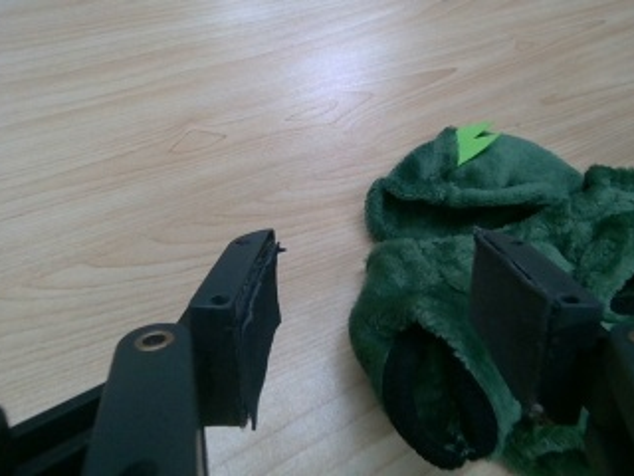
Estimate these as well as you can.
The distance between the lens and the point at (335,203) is 22.3 cm.
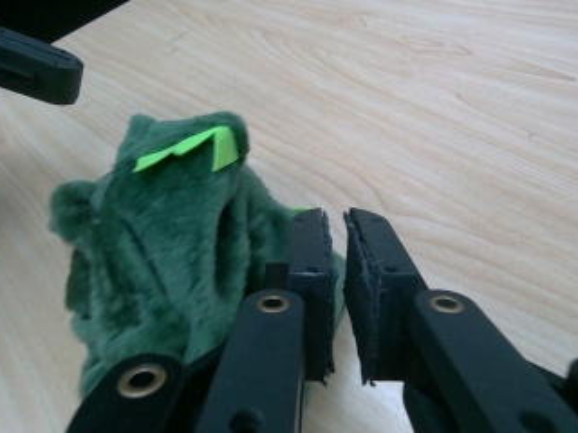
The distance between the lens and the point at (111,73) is 38.5 cm.
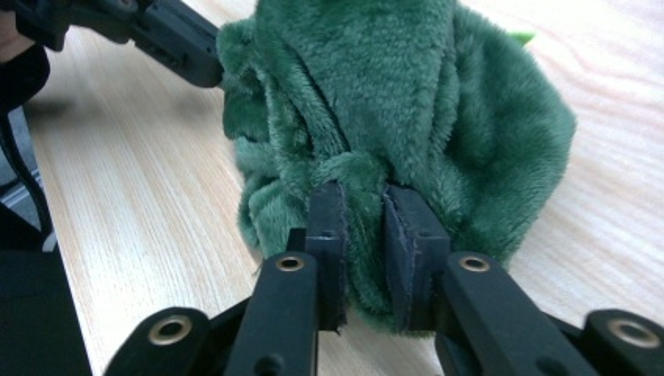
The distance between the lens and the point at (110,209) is 17.5 cm.
